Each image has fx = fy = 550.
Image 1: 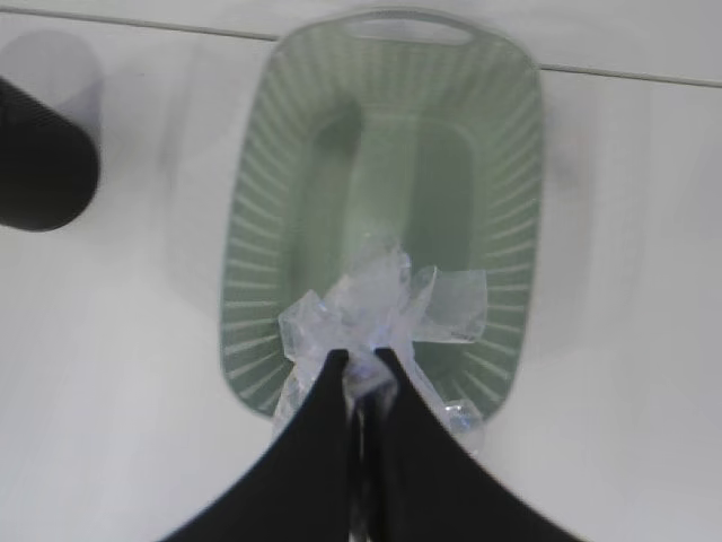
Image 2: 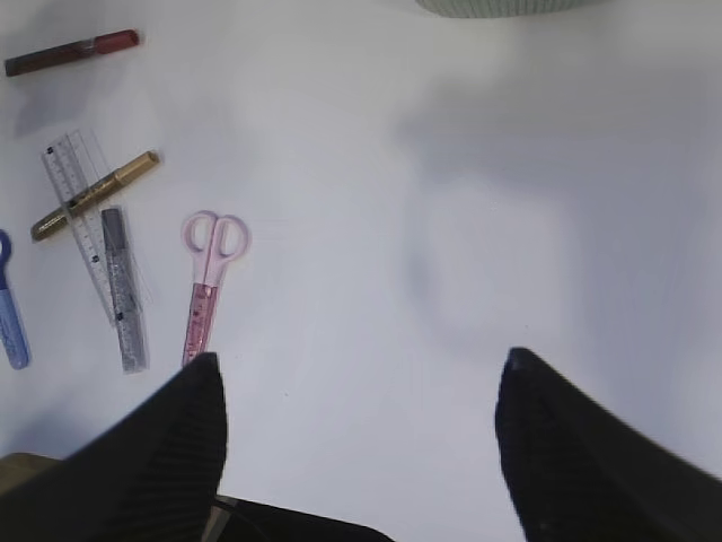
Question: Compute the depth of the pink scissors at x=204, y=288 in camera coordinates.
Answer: 425 millimetres

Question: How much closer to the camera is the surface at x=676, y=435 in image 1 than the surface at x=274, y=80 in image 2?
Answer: 71 millimetres

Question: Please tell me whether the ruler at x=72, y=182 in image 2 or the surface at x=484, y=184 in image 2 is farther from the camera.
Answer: the ruler at x=72, y=182 in image 2

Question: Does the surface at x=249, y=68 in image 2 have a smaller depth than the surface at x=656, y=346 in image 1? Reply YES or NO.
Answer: NO

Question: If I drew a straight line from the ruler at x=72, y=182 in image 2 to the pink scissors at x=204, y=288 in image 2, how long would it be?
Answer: 151 millimetres

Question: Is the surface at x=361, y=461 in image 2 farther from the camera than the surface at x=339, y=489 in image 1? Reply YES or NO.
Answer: YES

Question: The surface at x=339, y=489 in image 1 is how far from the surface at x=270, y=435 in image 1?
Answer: 308 millimetres

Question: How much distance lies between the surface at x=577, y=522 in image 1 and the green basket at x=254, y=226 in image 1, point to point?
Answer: 267 millimetres

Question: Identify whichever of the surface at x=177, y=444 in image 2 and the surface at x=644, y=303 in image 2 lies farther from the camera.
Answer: the surface at x=644, y=303 in image 2

